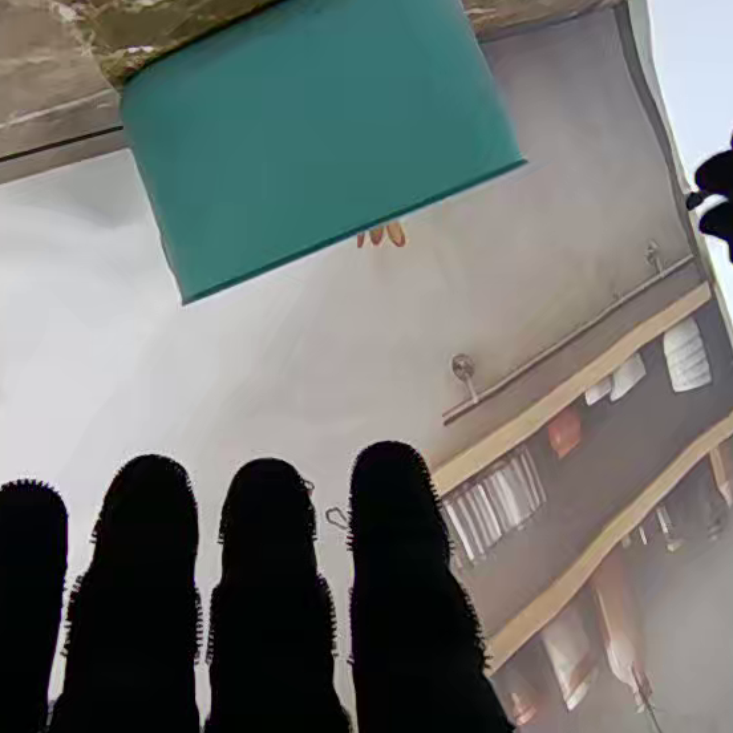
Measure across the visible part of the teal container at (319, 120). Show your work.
Physical size ≈ 14.2 cm
Edges: (264, 11), (355, 231)
Size in pixels = √((355 − 264)² + (231 − 11)²) = 238 px
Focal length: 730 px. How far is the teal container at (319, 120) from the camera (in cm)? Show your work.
Distance from the camera = focal length × physical size / size in pixels = 730 × 14.2 / 238 = 43.6 cm
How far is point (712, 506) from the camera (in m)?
1.08
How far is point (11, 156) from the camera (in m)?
0.54
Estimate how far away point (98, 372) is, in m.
0.64
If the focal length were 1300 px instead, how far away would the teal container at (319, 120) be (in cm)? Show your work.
Distance from the camera = focal length × physical size / size in pixels = 1300 × 14.2 / 238 = 77.6 cm
